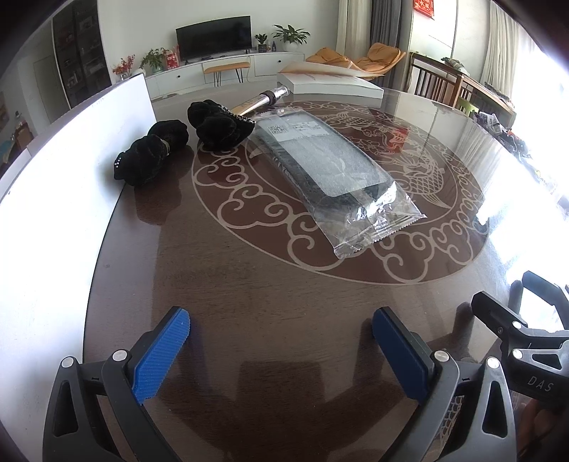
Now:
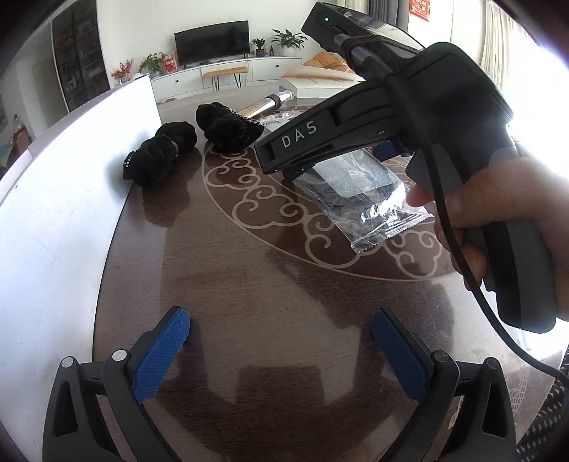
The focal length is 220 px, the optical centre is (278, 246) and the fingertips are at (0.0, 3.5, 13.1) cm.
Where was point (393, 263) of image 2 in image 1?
[380, 266]
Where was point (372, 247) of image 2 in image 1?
[357, 251]
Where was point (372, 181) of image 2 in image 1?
[361, 180]
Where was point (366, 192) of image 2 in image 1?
[353, 192]
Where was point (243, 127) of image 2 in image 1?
[232, 125]
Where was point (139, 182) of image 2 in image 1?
[130, 181]
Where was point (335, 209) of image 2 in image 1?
[321, 209]
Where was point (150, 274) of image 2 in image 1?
[138, 273]
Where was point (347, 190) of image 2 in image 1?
[334, 189]
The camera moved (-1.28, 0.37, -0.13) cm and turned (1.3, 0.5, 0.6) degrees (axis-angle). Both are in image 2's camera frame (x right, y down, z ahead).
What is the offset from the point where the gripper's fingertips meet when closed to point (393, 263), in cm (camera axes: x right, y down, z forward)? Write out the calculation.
Match in image 1: (380, 266)
Lens distortion: too large to triangulate
Estimated depth ≈ 13.6 cm
Right of the camera ≈ 7.9 cm
Down from the camera ≈ 1.1 cm
Offset = (right, down, depth) - fingertips = (7.9, 1.1, 13.6) - (0.0, 3.5, 13.1) = (7.9, -2.4, 0.5) cm
Between the fingers? no
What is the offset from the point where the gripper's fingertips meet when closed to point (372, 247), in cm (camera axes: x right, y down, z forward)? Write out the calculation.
Match in image 1: (357, 251)
Lens distortion: too large to triangulate
Estimated depth ≈ 14.4 cm
Right of the camera ≈ 6.6 cm
Down from the camera ≈ 0.0 cm
Offset = (right, down, depth) - fingertips = (6.6, 0.0, 14.4) - (0.0, 3.5, 13.1) = (6.6, -3.5, 1.3) cm
Between the fingers? no
